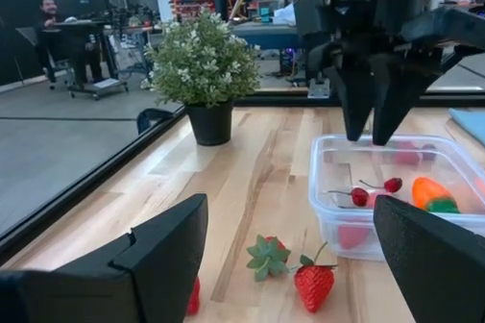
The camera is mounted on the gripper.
the depth move for the potted plant to reach the strawberry at x=271, y=254, relative to the camera, is closer
From the camera's view, the potted plant is located, with respect to the hand, on the left.
Considering only the image's vertical axis, the way the potted plant lies from the strawberry at x=271, y=254 is up.
